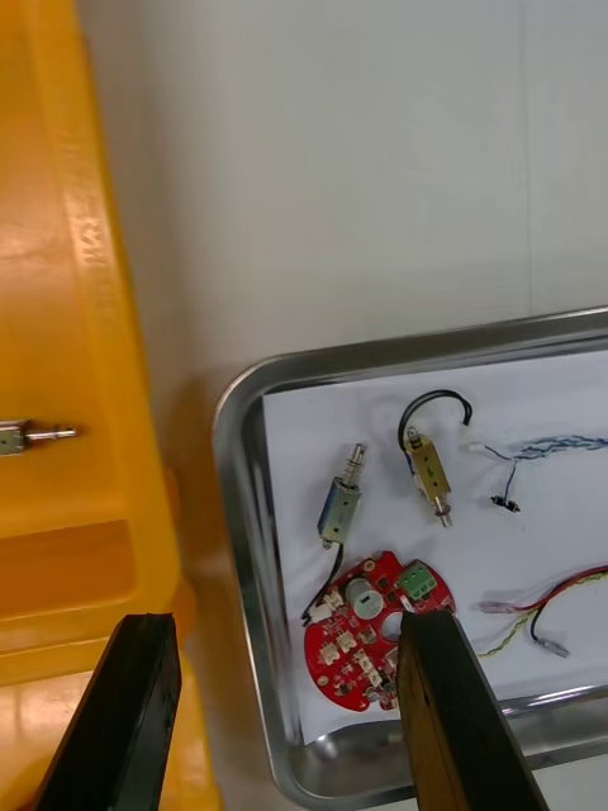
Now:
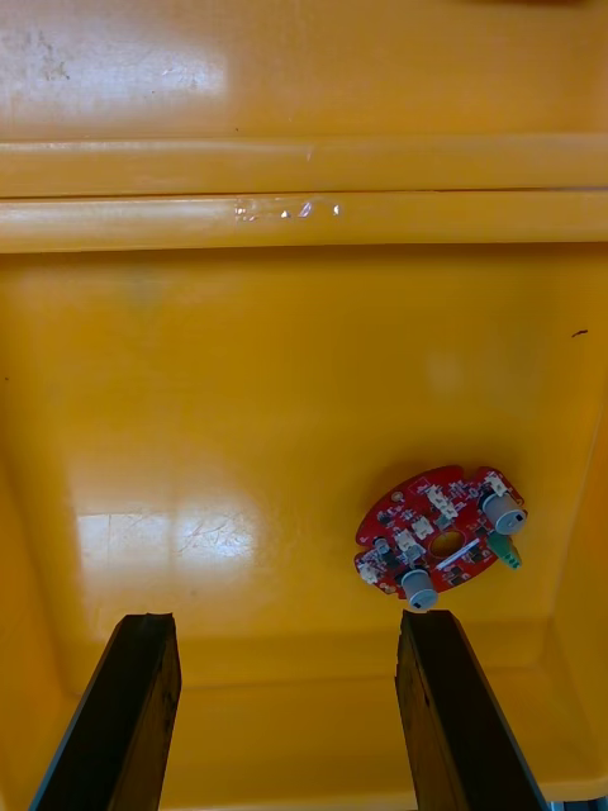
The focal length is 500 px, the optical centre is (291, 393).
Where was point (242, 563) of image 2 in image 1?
out of view
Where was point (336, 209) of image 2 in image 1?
out of view
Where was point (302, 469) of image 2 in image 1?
out of view
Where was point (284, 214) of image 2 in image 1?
out of view
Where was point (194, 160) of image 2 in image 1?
out of view
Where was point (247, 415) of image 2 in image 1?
out of view
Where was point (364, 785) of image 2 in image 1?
out of view
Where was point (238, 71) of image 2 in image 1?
out of view
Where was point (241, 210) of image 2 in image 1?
out of view
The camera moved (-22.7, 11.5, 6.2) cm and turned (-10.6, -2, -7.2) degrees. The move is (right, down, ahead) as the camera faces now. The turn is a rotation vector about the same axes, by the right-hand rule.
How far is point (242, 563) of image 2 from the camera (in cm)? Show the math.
Same point in image 1: out of view, so can't triangulate
Depth by eye ≈ 27.2 cm
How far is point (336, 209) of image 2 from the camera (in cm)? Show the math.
Same point in image 1: out of view, so can't triangulate
Depth by eye ≈ 15.0 cm
